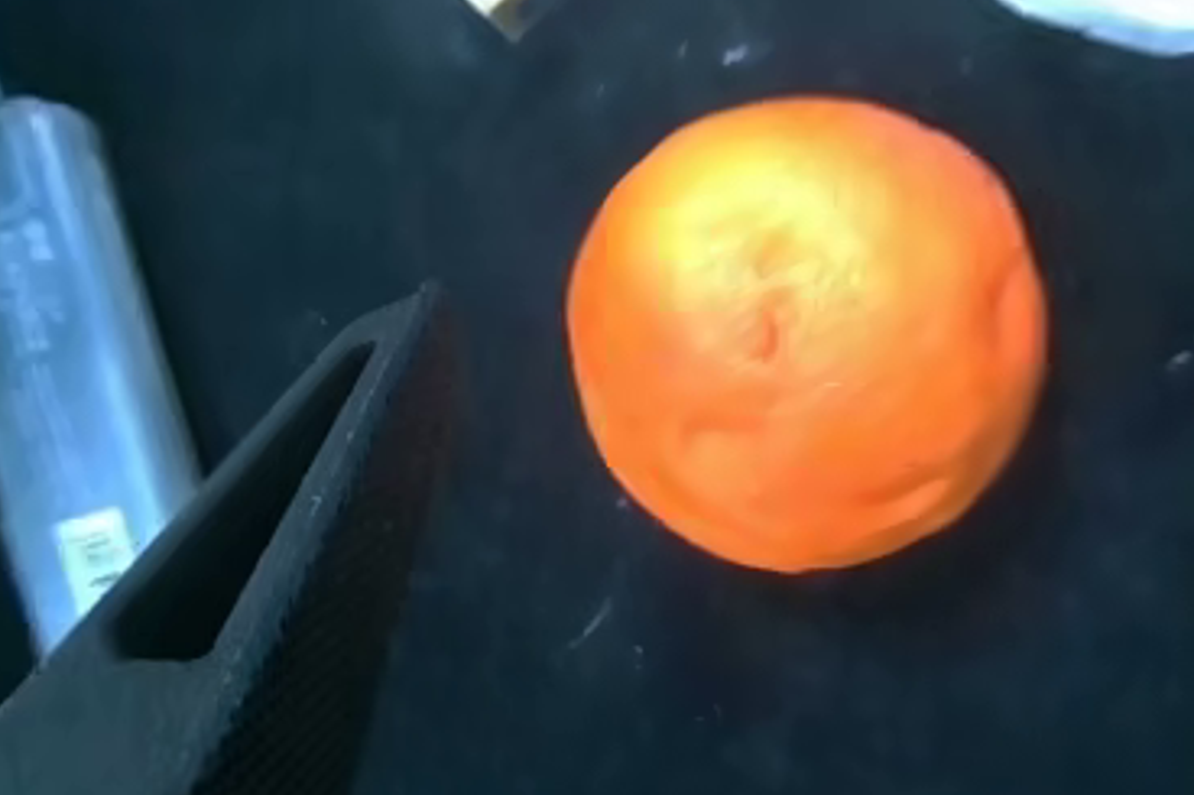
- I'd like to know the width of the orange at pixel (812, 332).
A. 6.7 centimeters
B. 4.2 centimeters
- A
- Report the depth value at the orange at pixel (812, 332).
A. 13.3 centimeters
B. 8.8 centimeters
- A
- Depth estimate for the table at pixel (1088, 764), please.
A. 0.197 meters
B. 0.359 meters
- A
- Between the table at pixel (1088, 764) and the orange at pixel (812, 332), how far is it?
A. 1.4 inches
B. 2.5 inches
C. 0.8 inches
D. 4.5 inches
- D
